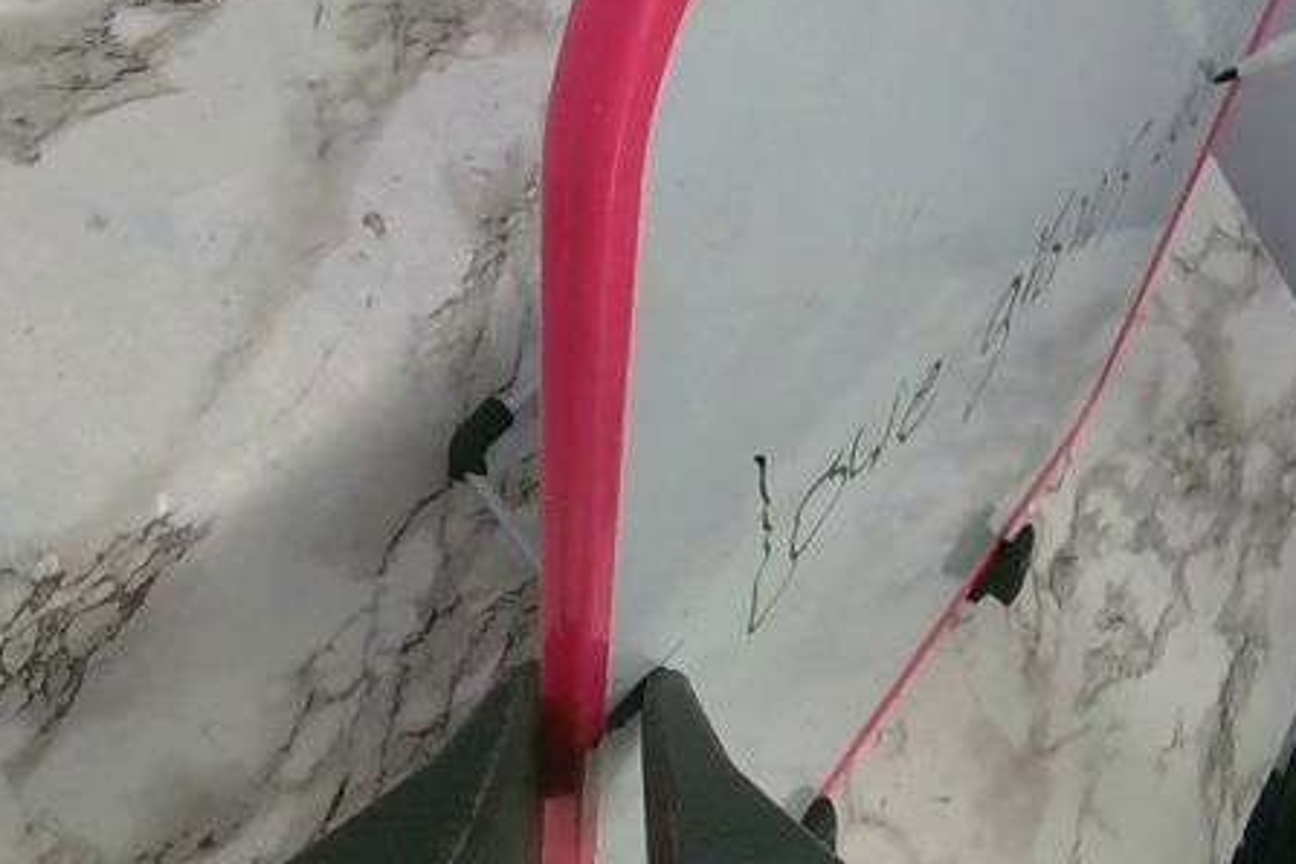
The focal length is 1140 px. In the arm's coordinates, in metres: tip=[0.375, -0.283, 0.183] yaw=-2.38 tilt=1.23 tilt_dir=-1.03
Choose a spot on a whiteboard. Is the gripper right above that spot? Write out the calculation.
Whiteboard: pixel (885, 111)
Going straight down, the gripper lands at: (271, 791)
Offset right in the picture ≈ 0.002 m
Offset up in the picture ≈ 0.055 m
Picture right, in the arm's axes = (cos(yaw), sin(yaw)) = (cos(-2.38), sin(-2.38)) = (-0.724, -0.690)
Picture up, in the arm's axes = (-sin(yaw), cos(yaw)) = (0.690, -0.724)
Move = offset right × picture right + offset up × picture up = 0.002 × (-0.724, -0.690) + 0.055 × (0.690, -0.724) = (0.037, -0.041) m
Goal = tip + move = (0.375, -0.283) + (0.037, -0.041) = (0.412, -0.324) m
Distance to move = √(0.037² + (-0.041)²) = 0.055 m
Lined up (within 0.02 m)? 0.055 ≥ 0.02, so no
